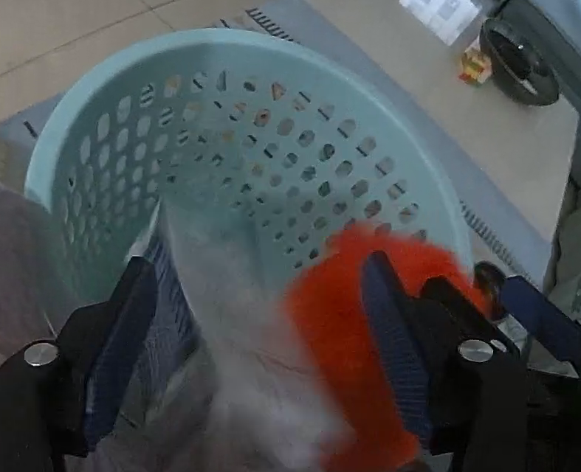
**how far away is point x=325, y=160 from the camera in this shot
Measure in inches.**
14.6 inches.

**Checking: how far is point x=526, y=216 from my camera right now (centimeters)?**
78.0 centimeters.

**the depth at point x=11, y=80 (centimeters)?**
88.9 centimeters.

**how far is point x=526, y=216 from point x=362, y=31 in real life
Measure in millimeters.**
479 millimeters.

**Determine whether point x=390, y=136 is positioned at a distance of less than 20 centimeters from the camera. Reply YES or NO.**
NO.

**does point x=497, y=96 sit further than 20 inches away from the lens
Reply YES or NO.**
YES.

